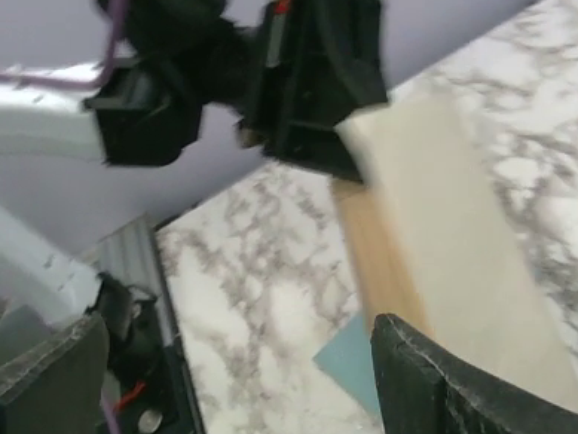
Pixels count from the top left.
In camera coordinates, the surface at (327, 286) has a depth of 696 millimeters.
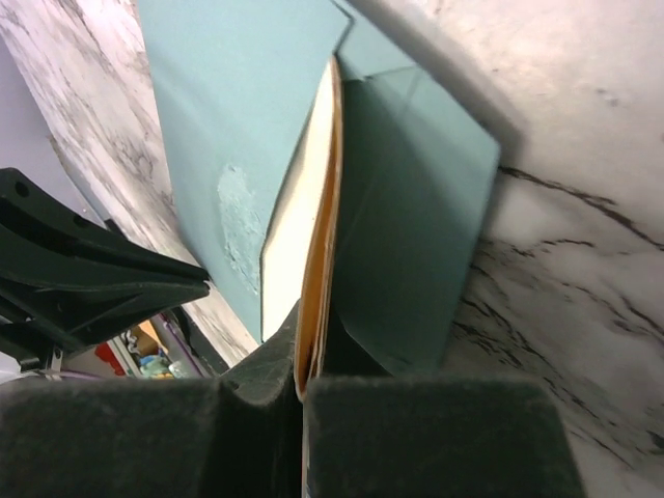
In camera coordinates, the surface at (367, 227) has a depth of 105 millimeters.
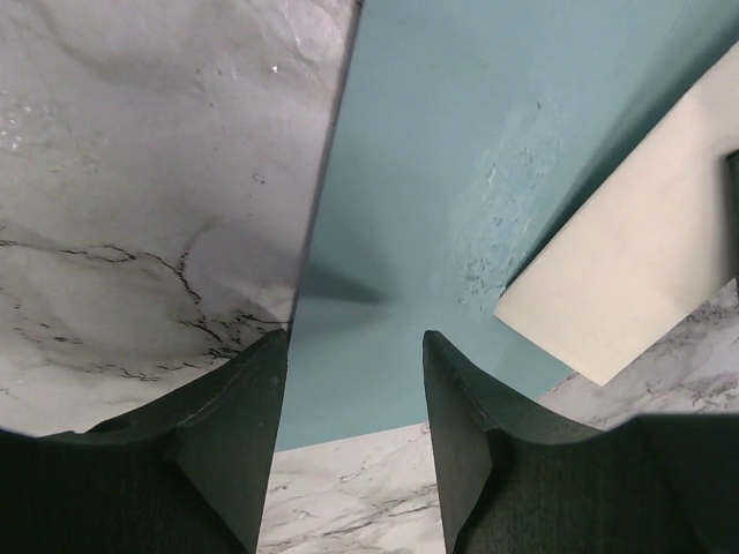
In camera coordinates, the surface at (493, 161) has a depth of 147 millimeters.
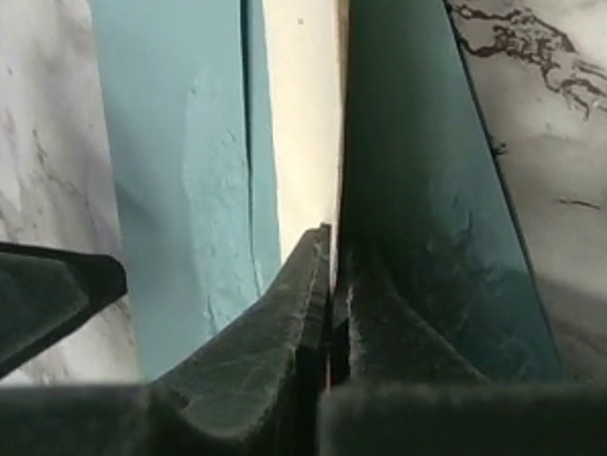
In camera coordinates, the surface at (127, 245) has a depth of 260 millimeters.
